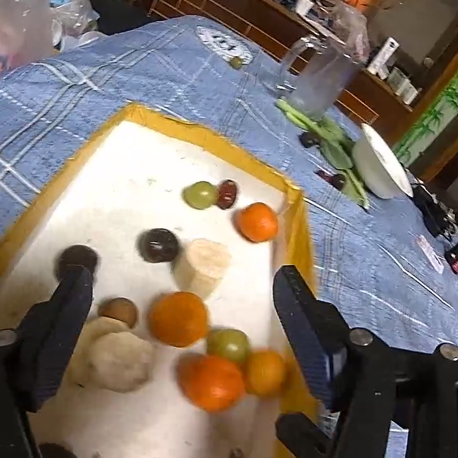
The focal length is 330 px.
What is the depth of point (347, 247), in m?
0.333
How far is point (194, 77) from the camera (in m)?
0.450
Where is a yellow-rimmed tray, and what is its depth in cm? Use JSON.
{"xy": [153, 455], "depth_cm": 13.6}
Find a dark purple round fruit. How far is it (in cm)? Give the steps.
Position in the image: (159, 244)
Edges: (138, 247), (179, 243)
Size in the image = √((179 − 138)² + (247 − 243)²) = 41 px
True size ≈ 2.8 cm
Distance = focal length × true size ÷ size in the image = 330 × 2.8 ÷ 41 = 22.5 cm
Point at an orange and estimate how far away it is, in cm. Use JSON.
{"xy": [180, 314], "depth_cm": 18.2}
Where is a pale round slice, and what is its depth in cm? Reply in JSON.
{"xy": [120, 358], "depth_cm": 13.2}
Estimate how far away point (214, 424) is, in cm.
16.2
